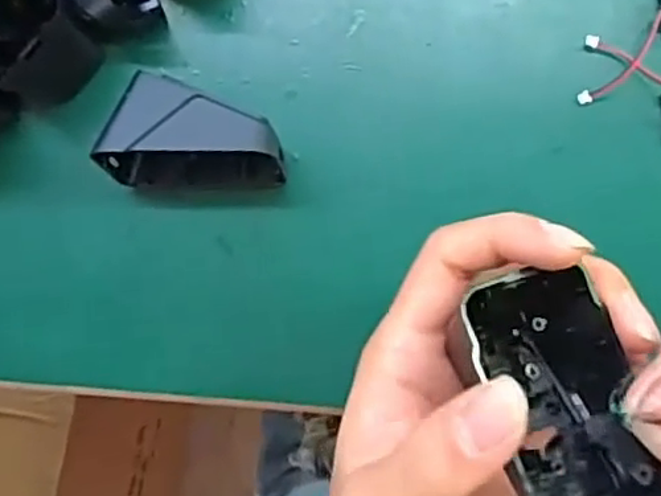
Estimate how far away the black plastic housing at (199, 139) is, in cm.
30.3
